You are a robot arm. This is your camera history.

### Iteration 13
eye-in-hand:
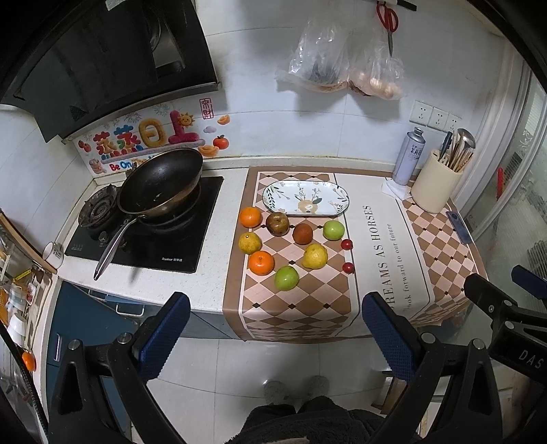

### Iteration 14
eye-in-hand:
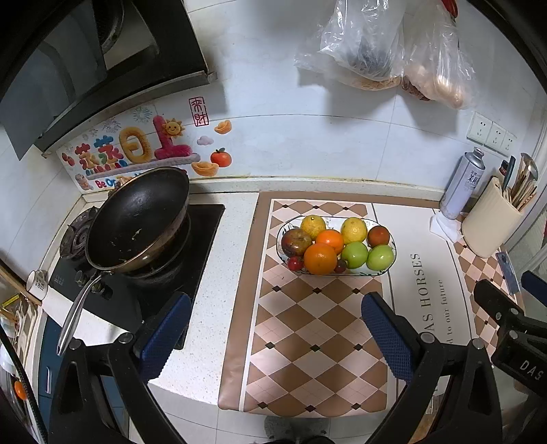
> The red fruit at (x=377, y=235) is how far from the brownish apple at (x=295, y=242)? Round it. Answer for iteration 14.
0.19 m.
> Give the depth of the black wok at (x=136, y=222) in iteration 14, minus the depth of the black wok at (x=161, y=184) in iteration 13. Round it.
-0.18 m.
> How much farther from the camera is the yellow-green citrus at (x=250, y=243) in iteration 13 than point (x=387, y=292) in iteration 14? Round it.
0.14 m.
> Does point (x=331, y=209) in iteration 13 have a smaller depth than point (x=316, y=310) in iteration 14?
No.
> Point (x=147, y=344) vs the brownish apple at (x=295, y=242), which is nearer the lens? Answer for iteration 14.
Point (x=147, y=344).
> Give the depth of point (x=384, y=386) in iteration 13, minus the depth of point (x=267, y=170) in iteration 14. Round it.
0.28 m.
